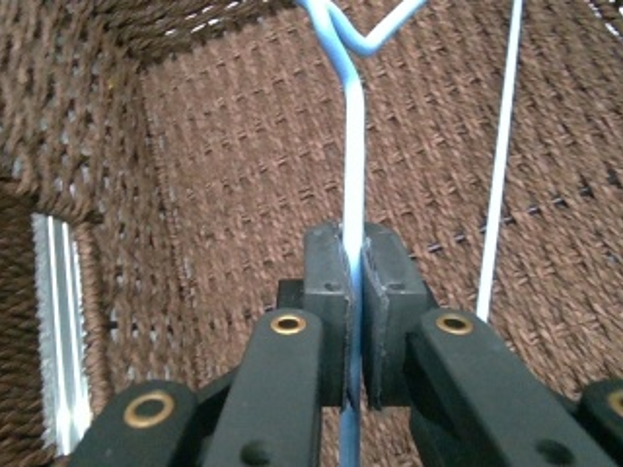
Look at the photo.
distance from camera to the point at x=405, y=419 - 0.18 m
front-most of the point at x=433, y=287, the point at x=324, y=148 - The point at x=433, y=287
lens-to-point at x=499, y=74 distance - 0.22 m
depth reading for the point at x=501, y=96 - 0.21 m
the point at x=201, y=333 distance from lens - 0.21 m
the point at x=146, y=174 camera distance - 0.23 m
